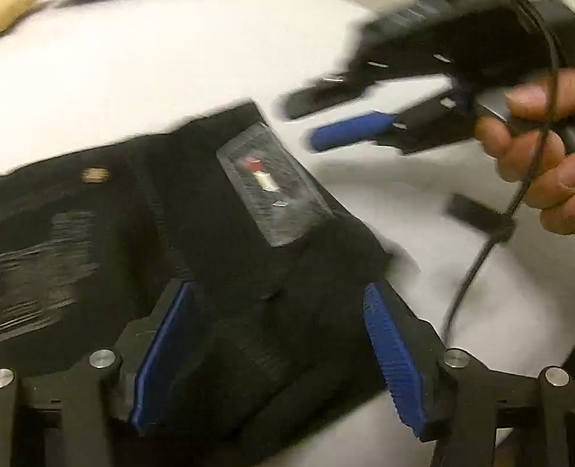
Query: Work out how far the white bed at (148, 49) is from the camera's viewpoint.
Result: It's 0.457 metres away.
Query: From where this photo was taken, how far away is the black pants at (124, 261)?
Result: About 0.203 metres.
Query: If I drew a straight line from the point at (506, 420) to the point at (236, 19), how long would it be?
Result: They're about 0.646 metres apart.
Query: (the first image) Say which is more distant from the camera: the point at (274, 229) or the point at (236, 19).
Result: The point at (236, 19) lies farther out.
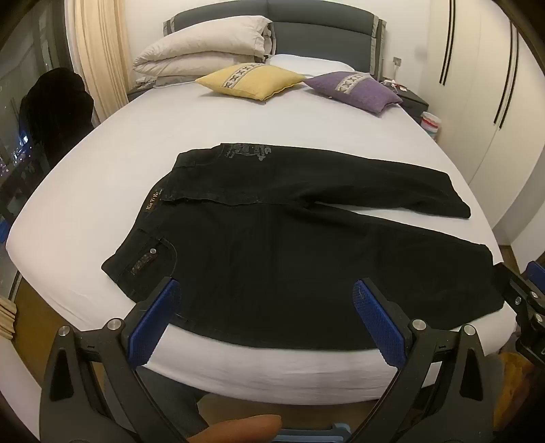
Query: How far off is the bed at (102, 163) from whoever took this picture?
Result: 0.649 metres, roughly.
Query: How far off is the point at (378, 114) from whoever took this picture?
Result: About 0.885 metres.
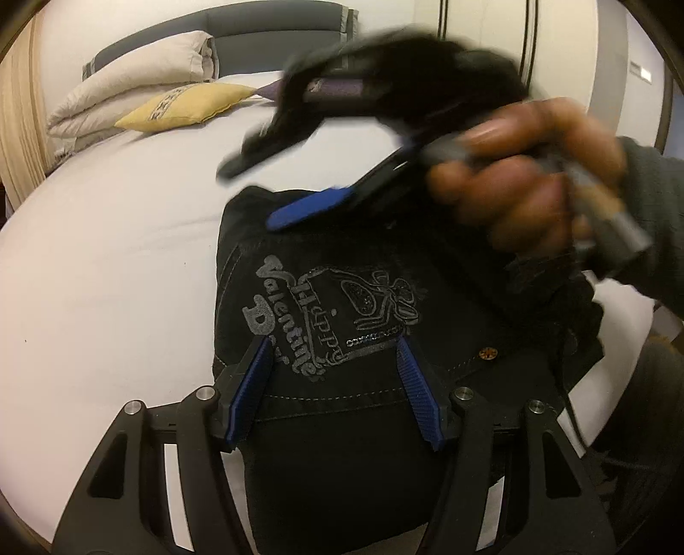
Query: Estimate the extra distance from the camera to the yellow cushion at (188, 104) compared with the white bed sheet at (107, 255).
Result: 0.345 metres farther.
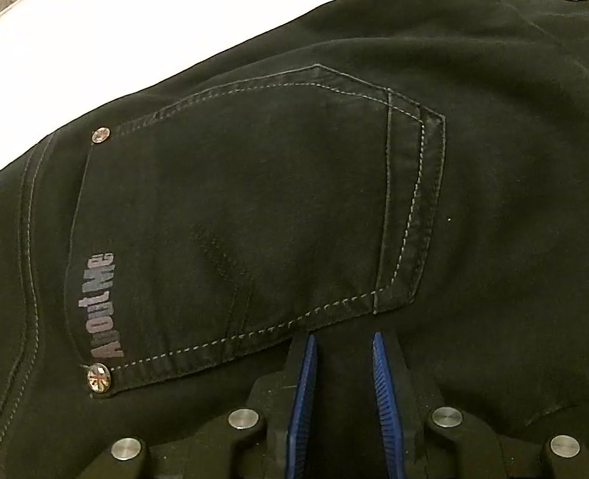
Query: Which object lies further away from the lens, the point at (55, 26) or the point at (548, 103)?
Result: The more distant is the point at (55, 26).
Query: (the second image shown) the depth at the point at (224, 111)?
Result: I'd estimate 0.855 metres.
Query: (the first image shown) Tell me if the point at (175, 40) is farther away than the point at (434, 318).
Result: yes
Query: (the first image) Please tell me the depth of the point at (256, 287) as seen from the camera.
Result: 0.208 metres.
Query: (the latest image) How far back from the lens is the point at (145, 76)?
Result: The point at (145, 76) sits about 0.377 metres away.
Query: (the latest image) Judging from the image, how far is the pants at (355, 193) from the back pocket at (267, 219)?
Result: ~0.032 metres
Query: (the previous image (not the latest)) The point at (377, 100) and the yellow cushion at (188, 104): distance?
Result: About 0.775 metres apart.
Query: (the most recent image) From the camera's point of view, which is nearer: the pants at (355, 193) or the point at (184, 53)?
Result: The pants at (355, 193).
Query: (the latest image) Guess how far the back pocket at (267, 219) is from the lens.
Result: Depth: 0.137 metres.
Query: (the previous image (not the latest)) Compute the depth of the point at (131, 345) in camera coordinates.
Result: 0.149 metres or so.
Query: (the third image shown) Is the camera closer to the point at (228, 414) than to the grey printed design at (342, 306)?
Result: yes
